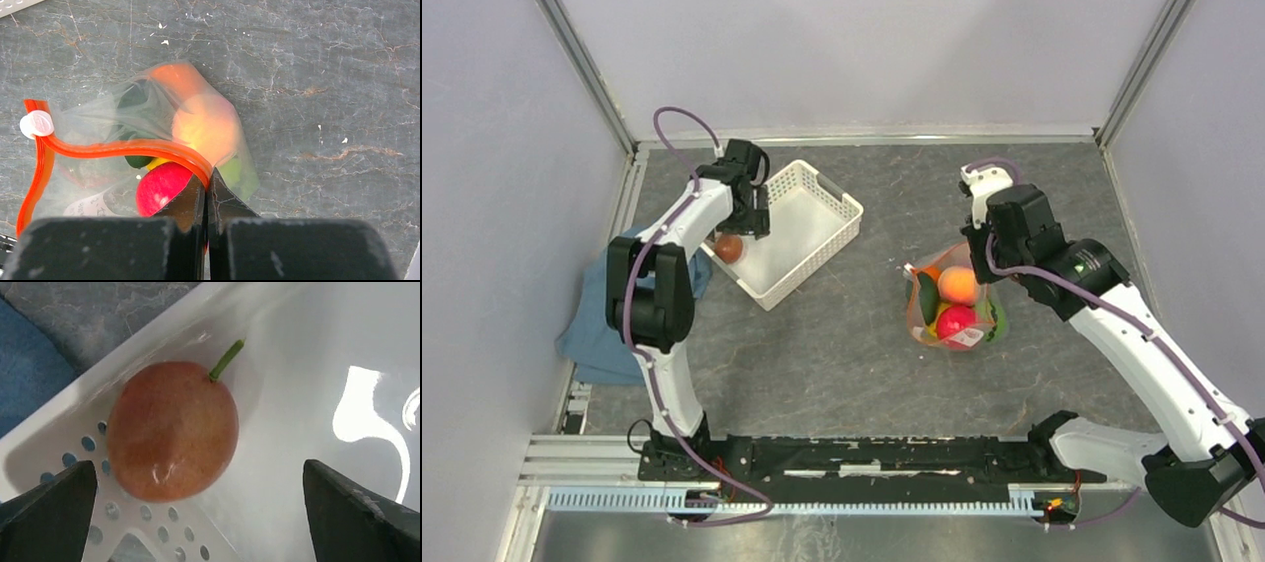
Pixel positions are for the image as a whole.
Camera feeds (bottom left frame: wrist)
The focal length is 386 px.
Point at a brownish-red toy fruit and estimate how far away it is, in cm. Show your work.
Location: (174, 431)
Edge pixels: (170, 499), (175, 360)
Apparent size = √((175 − 170)² + (499 − 360)²) = 139 px
Real size ≈ 5.8 cm
Distance = focal length × real size ÷ apparent size = 386 × 5.8 ÷ 139 = 16.1 cm
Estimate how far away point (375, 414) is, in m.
0.18
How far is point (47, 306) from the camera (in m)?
0.20
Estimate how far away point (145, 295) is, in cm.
18.7
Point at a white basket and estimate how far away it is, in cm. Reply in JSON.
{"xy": [355, 301], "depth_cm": 16.4}
